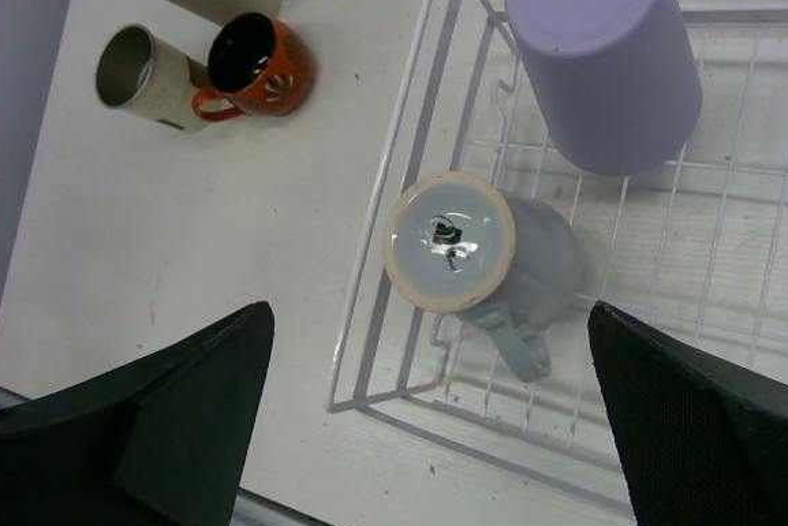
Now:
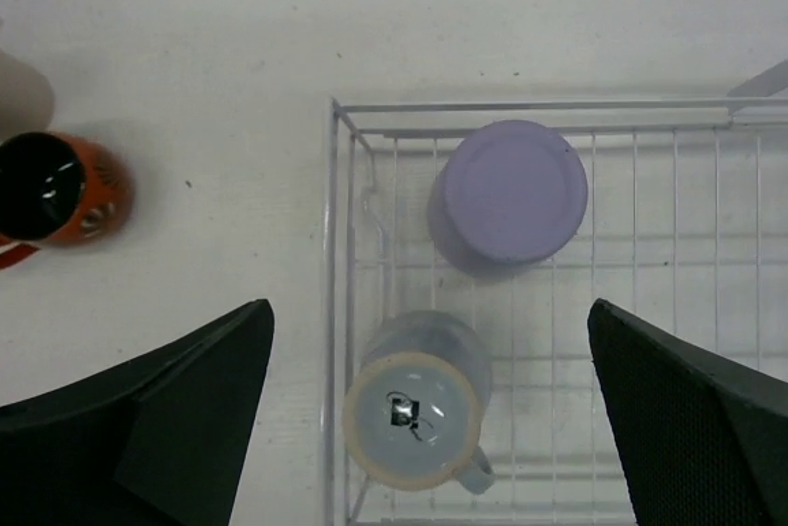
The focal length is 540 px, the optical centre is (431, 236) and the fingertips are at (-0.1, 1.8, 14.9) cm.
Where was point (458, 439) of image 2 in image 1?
[485, 272]
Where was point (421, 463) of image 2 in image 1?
[449, 287]
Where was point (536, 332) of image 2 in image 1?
[643, 262]
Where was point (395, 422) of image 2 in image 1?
[435, 248]
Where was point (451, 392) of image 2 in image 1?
[493, 226]
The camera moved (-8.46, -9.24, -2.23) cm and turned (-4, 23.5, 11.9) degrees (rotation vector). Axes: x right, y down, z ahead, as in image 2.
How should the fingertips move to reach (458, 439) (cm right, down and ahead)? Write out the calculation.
Same point in image 1: (485, 272)
Lens distortion: small
Without the rotation = (485, 272) rotated by (4, -23.5, -11.9) degrees = (262, 246)
Disparity in x = 262 - 458 = -196 px
Pixels from centre = 262 - 431 = -169 px
Depth = (focal length × move right - pixels from centre × move ahead) / disparity = (540 × (-8.46) - (-169) × (-2.23)) / (-196) = (-4568.4 - 376.87) / (-196) = -4945.27 / (-196) = 25.2 cm
Right of the camera = (x - centre x) × depth / focal length = (458 - 431) × 25.2 / 540 = 1.3 cm
Down from the camera = (y - centre y) × depth / focal length = (439 - 236) × 25.2 / 540 = 9.5 cm
Offset = (right, down, depth) - fingertips = (1.3, 9.5, 25.2) - (-0.1, 1.8, 14.9) = (1.4, 7.7, 10.3) cm
Would closing now pinch that exact spot? no
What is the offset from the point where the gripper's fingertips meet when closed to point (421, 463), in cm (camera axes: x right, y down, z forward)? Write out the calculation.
Same point in image 1: (449, 287)
Lens distortion: small
Without the rotation = (449, 287) rotated by (4, -23.5, -11.9) degrees = (227, 270)
Disparity in x = 227 - 421 = -194 px
Pixels from centre = 227 - 431 = -204 px
Depth = (focal length × move right - pixels from centre × move ahead) / disparity = (540 × (-8.46) - (-204) × (-2.23)) / (-194) = (-4568.4 - 454.92) / (-194) = -5023.32 / (-194) = 25.9 cm
Right of the camera = (x - centre x) × depth / focal length = (421 - 431) × 25.9 / 540 = -0.5 cm
Down from the camera = (y - centre y) × depth / focal length = (463 - 236) × 25.9 / 540 = 10.9 cm
Offset = (right, down, depth) - fingertips = (-0.5, 10.9, 25.9) - (-0.1, 1.8, 14.9) = (-0.4, 9.1, 11.0) cm
Would closing now pinch that exact spot? no
